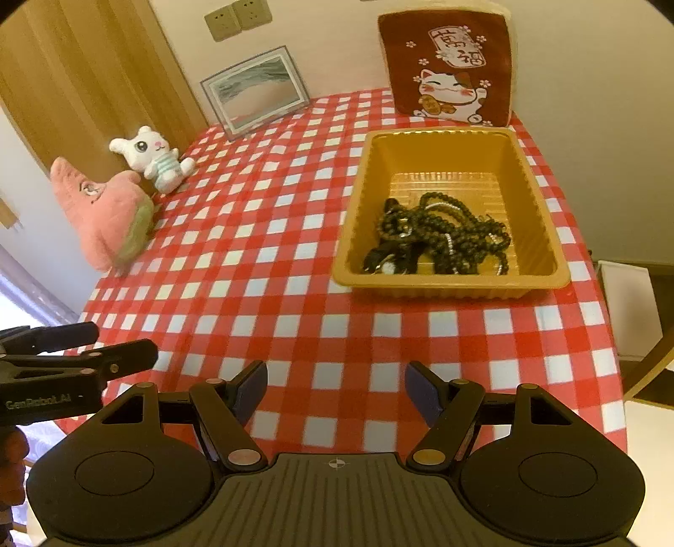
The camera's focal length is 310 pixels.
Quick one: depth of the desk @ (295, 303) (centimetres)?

34.6

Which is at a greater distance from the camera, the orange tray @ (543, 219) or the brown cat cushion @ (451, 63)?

brown cat cushion

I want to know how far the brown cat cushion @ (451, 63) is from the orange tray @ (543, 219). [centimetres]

35.6

